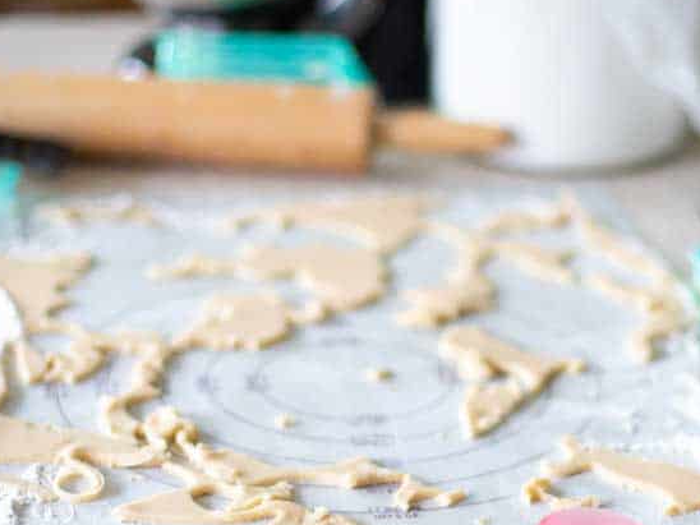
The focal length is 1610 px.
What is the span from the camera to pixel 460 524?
0.64m

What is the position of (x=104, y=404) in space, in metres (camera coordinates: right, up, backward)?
(-0.11, -0.06, -0.74)

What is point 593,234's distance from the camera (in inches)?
37.0

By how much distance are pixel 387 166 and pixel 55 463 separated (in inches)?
17.1

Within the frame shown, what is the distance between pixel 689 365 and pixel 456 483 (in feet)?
0.55

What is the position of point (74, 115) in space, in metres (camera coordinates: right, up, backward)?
(-0.17, 0.09, -1.04)

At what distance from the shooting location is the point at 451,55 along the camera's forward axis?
1059mm

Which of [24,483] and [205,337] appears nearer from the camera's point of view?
[24,483]

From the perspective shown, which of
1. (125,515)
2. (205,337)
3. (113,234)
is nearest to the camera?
(125,515)

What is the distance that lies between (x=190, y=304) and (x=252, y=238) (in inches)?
4.4

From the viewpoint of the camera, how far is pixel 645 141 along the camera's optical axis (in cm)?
104

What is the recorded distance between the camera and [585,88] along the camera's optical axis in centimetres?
101

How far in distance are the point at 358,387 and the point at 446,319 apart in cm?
9

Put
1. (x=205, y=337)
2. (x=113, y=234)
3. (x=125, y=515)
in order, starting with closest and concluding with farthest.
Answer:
(x=125, y=515)
(x=205, y=337)
(x=113, y=234)

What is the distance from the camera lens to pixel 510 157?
1045mm

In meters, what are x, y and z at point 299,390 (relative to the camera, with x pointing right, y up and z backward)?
(-0.02, -0.06, -0.76)

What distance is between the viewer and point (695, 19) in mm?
1005

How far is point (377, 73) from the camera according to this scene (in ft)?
3.87

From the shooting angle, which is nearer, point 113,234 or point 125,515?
point 125,515

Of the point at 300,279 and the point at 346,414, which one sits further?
the point at 300,279

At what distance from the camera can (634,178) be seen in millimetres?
1036

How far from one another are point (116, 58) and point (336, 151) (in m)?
0.31

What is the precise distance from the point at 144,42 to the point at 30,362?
17.2 inches
